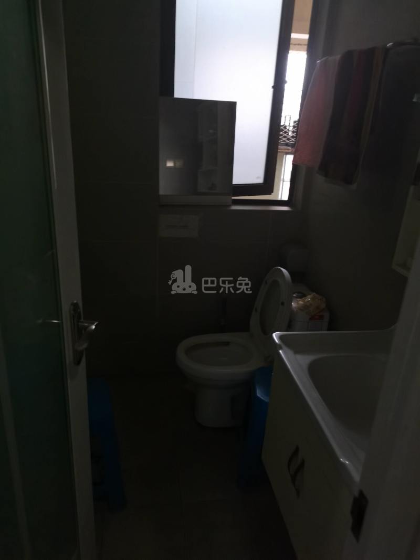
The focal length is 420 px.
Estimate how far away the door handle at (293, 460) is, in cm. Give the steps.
Opposite edges: (296, 445), (289, 474)
Physical size: about 8.3 cm
Apparent size = sqrt((296 - 289)^2 + (474 - 445)^2) = 30 px
Distance = focal length * physical size / apparent size = 420 * 8.3 / 30 = 116.2 cm
